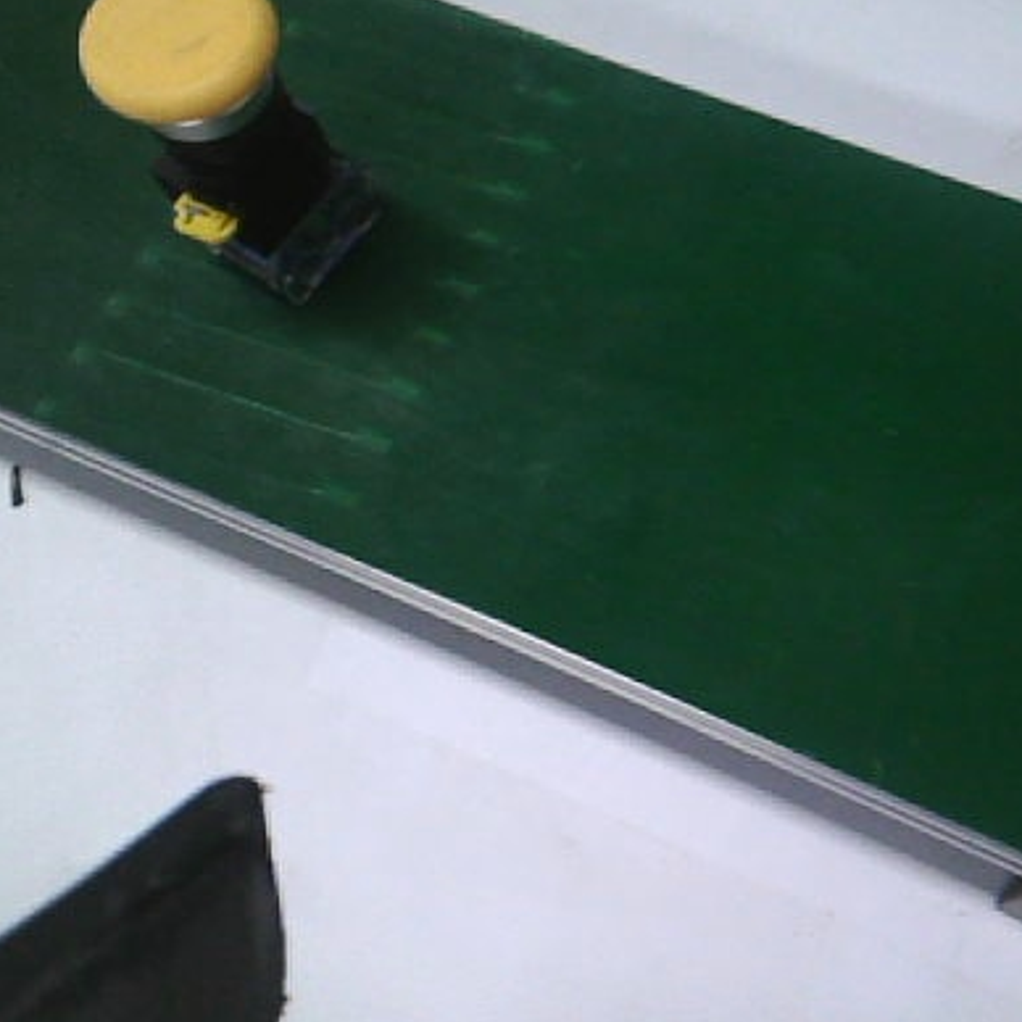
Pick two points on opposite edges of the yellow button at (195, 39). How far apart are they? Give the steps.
True size ≈ 3.6 cm
Edge pixels: (80, 39), (277, 39)
Apparent size = 277 − 80 = 197 px
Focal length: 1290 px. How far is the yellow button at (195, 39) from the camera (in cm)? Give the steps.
Distance = focal length × true size / apparent size = 1290 × 3.6 / 197 = 23.6 cm
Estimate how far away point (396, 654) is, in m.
0.35
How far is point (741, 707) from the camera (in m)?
0.28
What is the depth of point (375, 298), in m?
0.31
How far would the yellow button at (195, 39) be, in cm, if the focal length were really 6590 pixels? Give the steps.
Distance = focal length × true size / apparent size = 6590 × 3.6 / 197 = 120.4 cm
